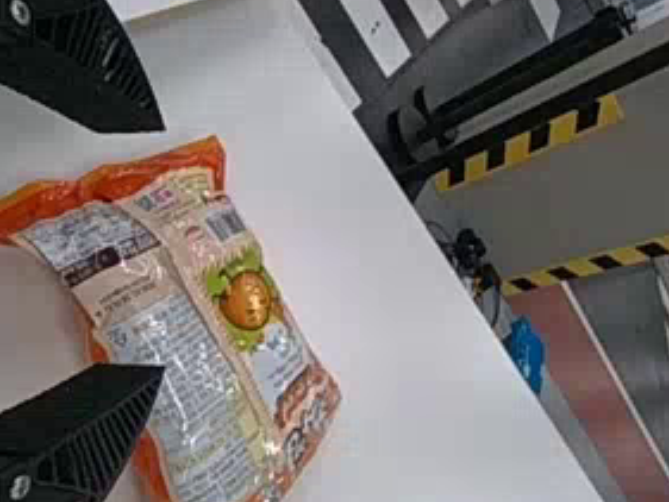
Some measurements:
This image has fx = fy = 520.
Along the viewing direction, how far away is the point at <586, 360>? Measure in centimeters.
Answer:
Approx. 325.1 centimeters.
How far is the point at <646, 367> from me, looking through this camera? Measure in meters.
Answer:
Approx. 4.416 meters.
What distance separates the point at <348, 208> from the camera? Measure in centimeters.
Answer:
Approx. 51.3 centimeters.
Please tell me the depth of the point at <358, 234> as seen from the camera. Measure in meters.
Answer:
Approx. 0.512 meters.
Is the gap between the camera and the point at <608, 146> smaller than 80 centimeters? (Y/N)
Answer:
N.
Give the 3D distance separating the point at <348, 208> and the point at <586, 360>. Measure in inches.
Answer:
Approx. 127.8 inches.
